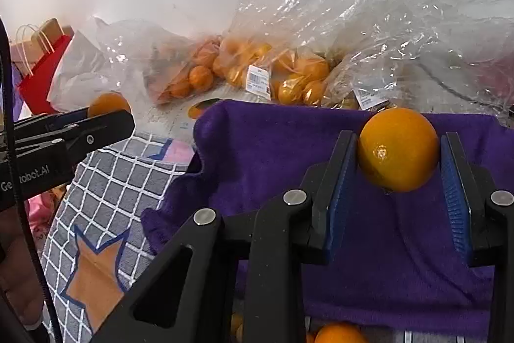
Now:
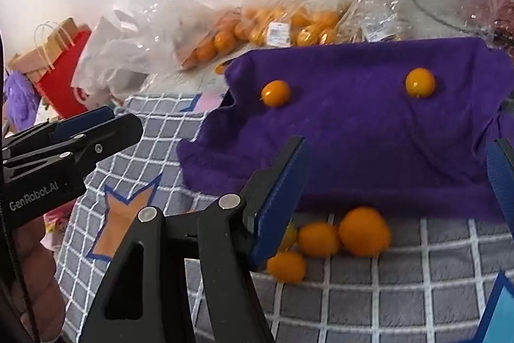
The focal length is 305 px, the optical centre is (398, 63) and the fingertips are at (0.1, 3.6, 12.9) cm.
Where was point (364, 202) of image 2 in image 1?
[343, 318]
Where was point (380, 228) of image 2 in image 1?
out of view
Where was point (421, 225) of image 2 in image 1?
[405, 338]
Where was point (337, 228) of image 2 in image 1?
[313, 338]
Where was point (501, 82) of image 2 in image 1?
out of view
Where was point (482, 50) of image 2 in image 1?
[494, 130]
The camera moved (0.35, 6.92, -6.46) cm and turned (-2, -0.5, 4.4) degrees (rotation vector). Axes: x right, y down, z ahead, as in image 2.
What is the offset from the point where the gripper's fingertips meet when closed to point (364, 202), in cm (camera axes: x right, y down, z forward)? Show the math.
Match in image 1: (343, 318)
Lens distortion: too large to triangulate
Depth ≈ 23.5 cm
Right of the camera ≈ -2.9 cm
Down from the camera ≈ 11.7 cm
From the fingertips = (right, down, depth) - fingertips = (-2.9, 11.7, 23.5) - (0.1, 3.6, 12.9) = (-3.0, 8.1, 10.6) cm
Between the fingers? no
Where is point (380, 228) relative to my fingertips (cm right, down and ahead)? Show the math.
Match in image 1: out of view, so can't triangulate
Depth ≈ 21.3 cm
Right of the camera ≈ -1.4 cm
Down from the camera ≈ 12.9 cm
From the fingertips = (right, down, depth) - fingertips = (-1.4, 12.9, 21.3) - (0.1, 3.6, 12.9) = (-1.5, 9.3, 8.4) cm
Between the fingers? no
